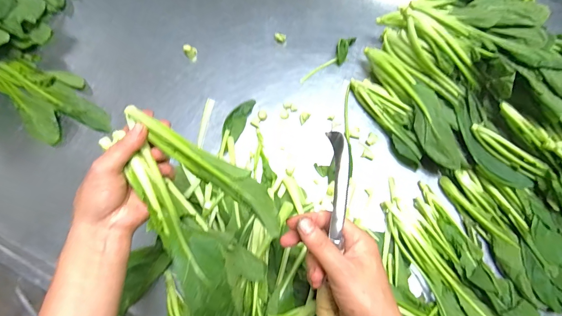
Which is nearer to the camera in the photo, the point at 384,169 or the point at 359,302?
the point at 359,302

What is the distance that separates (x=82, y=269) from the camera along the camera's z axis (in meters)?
0.316

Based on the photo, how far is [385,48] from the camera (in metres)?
0.613

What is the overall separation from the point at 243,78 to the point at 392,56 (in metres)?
0.315

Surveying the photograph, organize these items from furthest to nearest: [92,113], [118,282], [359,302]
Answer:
[92,113] → [118,282] → [359,302]

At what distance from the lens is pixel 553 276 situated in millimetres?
490

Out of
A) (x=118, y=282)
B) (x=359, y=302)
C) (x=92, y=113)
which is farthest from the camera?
(x=92, y=113)

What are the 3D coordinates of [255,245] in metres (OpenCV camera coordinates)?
(-0.039, 0.138, 0.483)

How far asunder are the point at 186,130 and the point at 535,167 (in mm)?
643

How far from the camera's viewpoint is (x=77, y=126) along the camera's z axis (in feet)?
2.106

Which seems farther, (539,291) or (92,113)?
(92,113)

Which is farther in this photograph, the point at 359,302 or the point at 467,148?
the point at 467,148

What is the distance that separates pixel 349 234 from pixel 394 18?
482 mm

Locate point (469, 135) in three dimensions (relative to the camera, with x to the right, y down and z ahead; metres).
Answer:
(0.347, -0.041, 0.532)

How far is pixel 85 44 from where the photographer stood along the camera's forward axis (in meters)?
0.697

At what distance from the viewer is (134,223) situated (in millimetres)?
347

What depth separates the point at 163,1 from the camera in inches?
27.80

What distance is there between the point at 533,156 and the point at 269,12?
23.78 inches

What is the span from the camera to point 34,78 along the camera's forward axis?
0.652 meters

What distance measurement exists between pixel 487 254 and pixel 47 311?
65.2cm

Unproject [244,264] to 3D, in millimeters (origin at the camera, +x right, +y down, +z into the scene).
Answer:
(-46, 139, 399)

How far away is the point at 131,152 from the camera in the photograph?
33.3 centimetres

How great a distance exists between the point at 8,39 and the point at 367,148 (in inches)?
29.32
